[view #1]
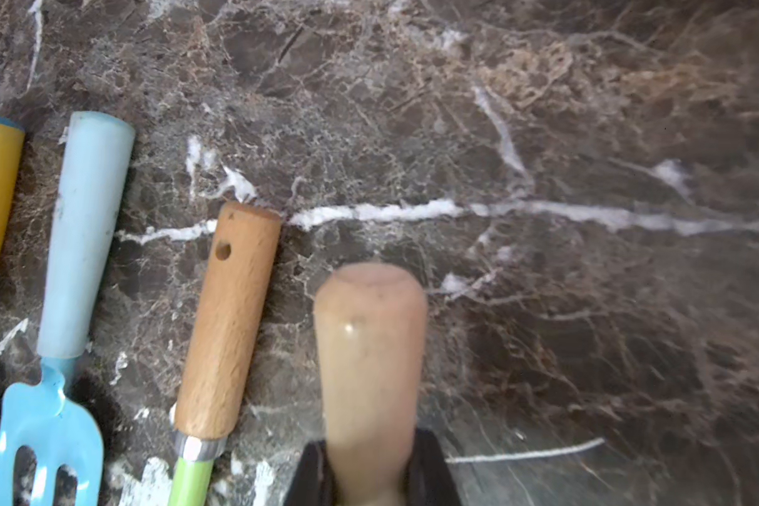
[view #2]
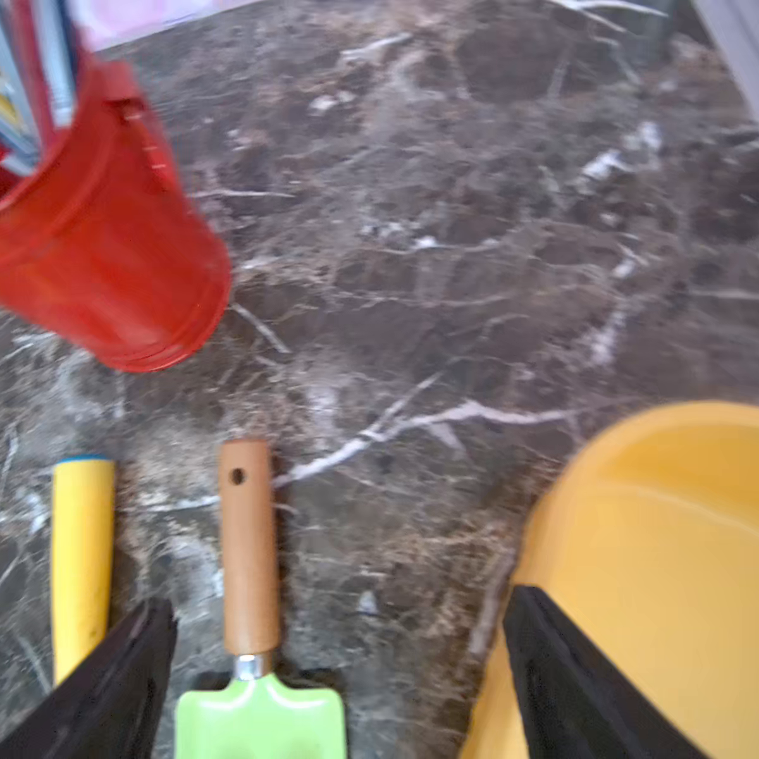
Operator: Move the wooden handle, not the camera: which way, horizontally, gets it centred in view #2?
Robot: right
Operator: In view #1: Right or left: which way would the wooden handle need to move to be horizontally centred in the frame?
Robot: right
